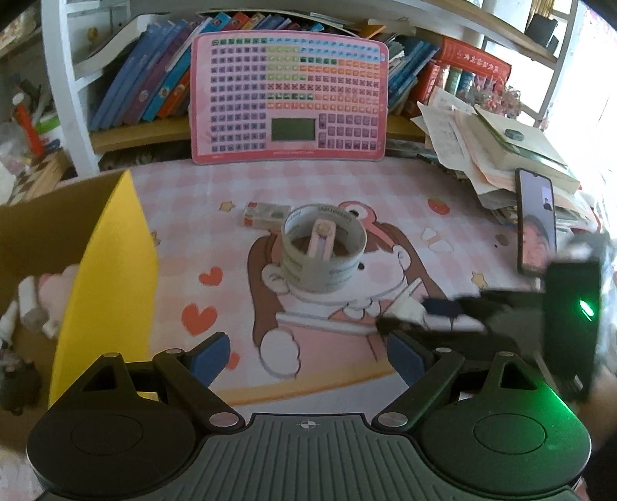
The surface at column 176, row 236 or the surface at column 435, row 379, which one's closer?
surface at column 435, row 379
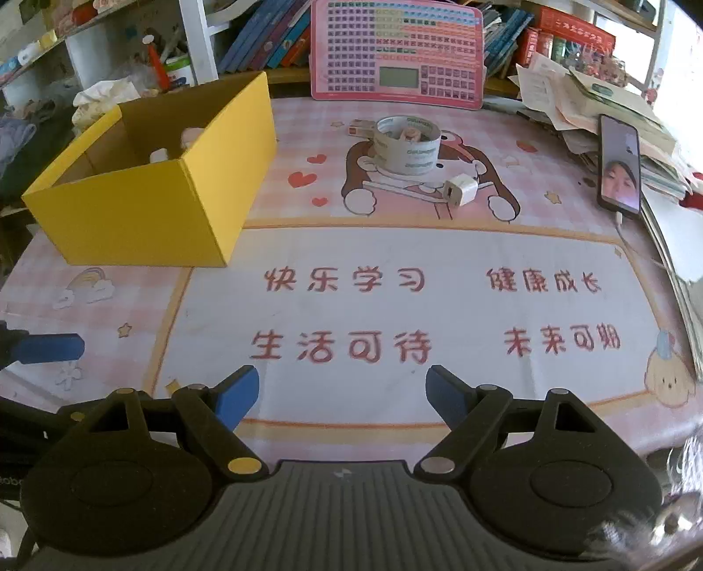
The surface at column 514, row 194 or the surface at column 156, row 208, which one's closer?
surface at column 156, row 208
